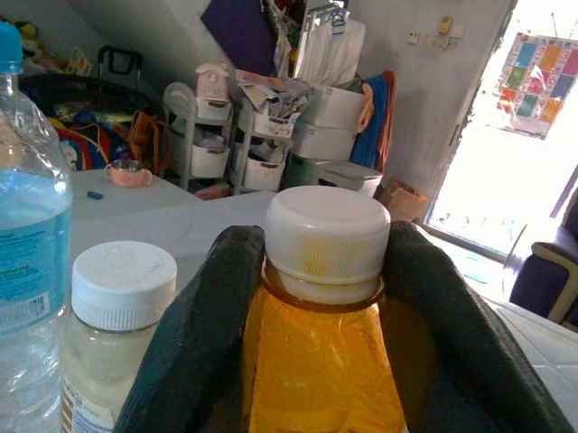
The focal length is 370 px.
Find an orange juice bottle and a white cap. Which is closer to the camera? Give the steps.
Orange juice bottle: at (318, 376), depth ≈ 8.5 cm
White cap: at (123, 279), depth ≈ 12.6 cm
Depths: 8.5 < 12.6
Closer: orange juice bottle
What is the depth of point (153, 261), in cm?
13.8
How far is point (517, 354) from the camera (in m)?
0.060
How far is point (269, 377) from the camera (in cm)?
8.7
